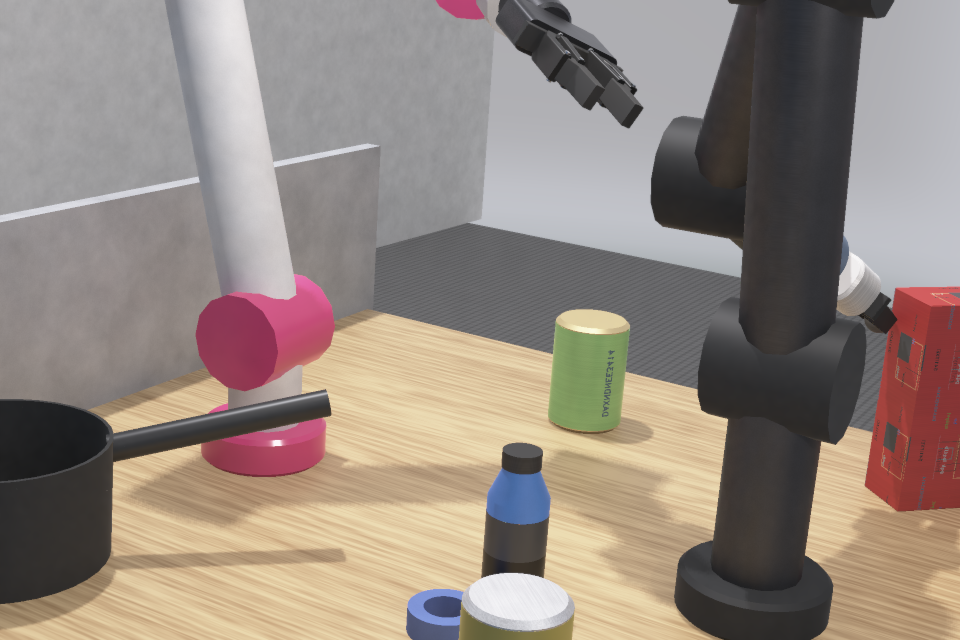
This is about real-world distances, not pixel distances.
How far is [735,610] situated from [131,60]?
3849 millimetres

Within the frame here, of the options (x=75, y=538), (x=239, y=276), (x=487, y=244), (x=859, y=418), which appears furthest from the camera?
(x=487, y=244)

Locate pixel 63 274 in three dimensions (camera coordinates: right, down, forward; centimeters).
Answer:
(-38.8, -4.2, 134.1)

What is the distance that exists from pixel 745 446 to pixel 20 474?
0.583 m

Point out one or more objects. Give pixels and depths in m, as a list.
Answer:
- can (588,371): 1.410 m
- bottle (517,514): 1.048 m

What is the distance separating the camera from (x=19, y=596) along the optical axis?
1.035 metres

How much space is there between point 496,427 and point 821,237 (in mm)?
543

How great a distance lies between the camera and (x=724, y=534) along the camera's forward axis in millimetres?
1062

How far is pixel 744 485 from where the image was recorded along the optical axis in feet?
3.412

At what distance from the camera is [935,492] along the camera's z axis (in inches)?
51.30

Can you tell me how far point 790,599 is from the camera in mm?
1044

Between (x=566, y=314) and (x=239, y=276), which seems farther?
(x=566, y=314)

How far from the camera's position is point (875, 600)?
1128 millimetres

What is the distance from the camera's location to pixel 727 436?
3.470 feet

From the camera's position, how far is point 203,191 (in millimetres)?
1256

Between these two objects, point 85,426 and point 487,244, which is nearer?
point 85,426

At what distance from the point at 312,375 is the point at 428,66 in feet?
14.676

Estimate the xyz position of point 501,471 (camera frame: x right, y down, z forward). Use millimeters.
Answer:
(16, 112, 1061)
